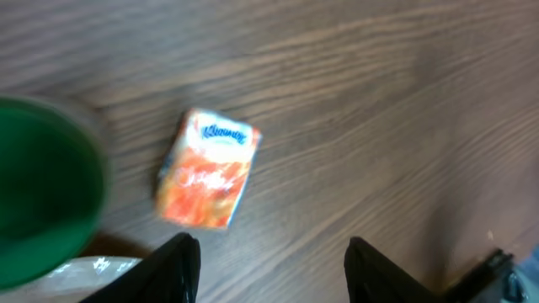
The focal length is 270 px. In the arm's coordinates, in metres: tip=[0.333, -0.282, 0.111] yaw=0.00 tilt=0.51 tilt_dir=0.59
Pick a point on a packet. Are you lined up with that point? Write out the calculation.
Packet: at (206, 167)
Spot straight below the gripper: (210, 181)
Offset right in the picture ≈ -0.002 m
Offset up in the picture ≈ 0.009 m
Picture right, in the arm's axes = (cos(yaw), sin(yaw)) = (cos(0.00), sin(0.00)) = (1.000, 0.000)
Picture up, in the arm's axes = (-sin(yaw), cos(yaw)) = (0.000, 1.000)
Move = offset right × picture right + offset up × picture up = -0.002 × (1.000, 0.000) + 0.009 × (0.000, 1.000) = (-0.002, 0.009) m
New position = tip + move = (0.333, -0.282) + (-0.002, 0.009) = (0.331, -0.273) m
Length of the move = √((-0.002)² + 0.009²) = 0.009 m
Lined up (within 0.02 m)? 0.009 < 0.02, so yes
